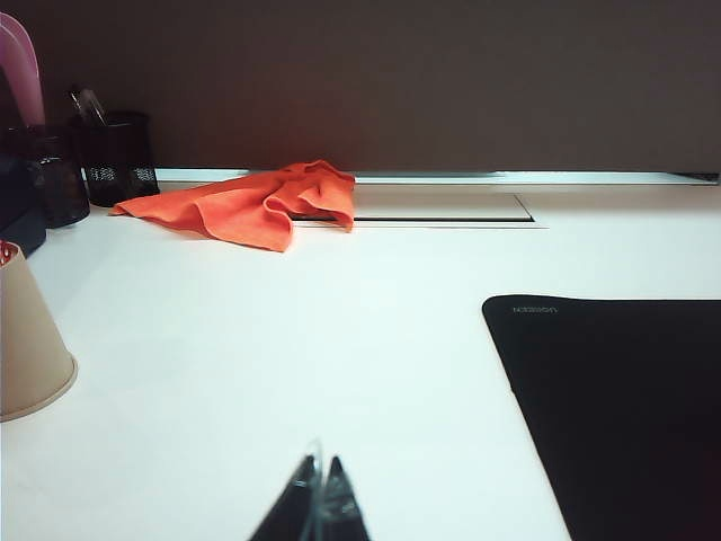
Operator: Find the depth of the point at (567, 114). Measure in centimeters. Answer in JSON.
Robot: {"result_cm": 66.5}
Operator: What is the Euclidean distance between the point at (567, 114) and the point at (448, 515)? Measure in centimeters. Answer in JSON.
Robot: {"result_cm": 56.4}
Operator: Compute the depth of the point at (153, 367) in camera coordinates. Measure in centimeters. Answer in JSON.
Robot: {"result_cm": 35.7}
